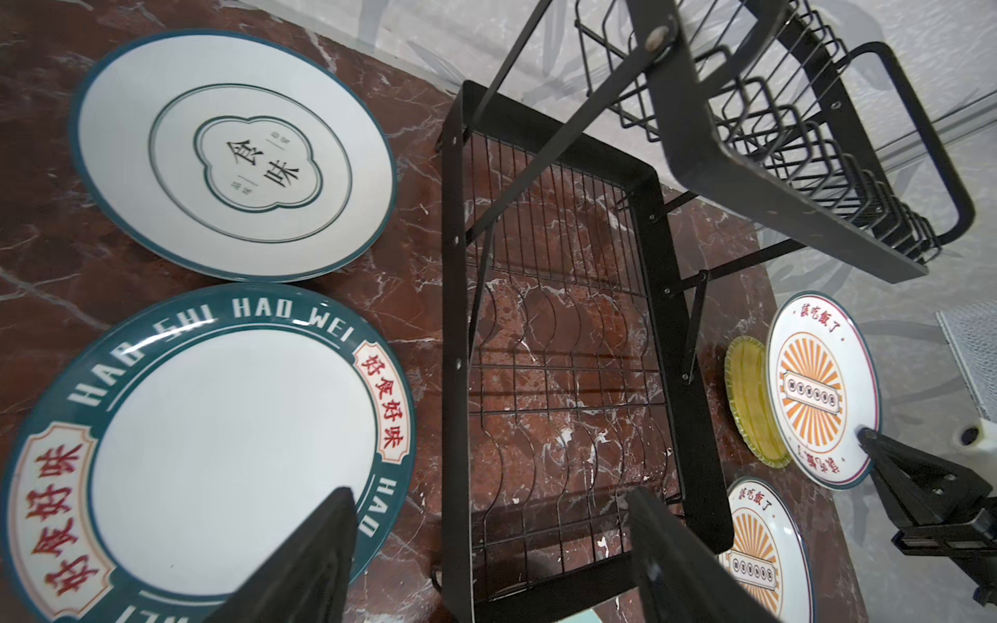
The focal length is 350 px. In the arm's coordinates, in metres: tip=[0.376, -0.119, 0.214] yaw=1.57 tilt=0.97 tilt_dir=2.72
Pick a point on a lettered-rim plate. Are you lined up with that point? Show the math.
Lettered-rim plate: pixel (231, 431)
Going straight down, the gripper lands at: (358, 478)
Offset right in the picture ≈ -0.081 m
Offset up in the picture ≈ 0.028 m
Picture right, in the arm's axes = (cos(yaw), sin(yaw)) = (cos(1.57), sin(1.57)) = (0.001, 1.000)
Picture up, in the arm's axes = (-sin(yaw), cos(yaw)) = (-1.000, 0.001)
Move = offset right × picture right + offset up × picture up = -0.081 × (0.001, 1.000) + 0.028 × (-1.000, 0.001) = (-0.028, -0.081) m
New position = tip + move = (0.376, -0.119) + (-0.028, -0.081) = (0.348, -0.200) m
Length of the move = √((-0.028)² + (-0.081)²) = 0.086 m
Lined up (within 0.02 m)? 0.086 ≥ 0.02, so no
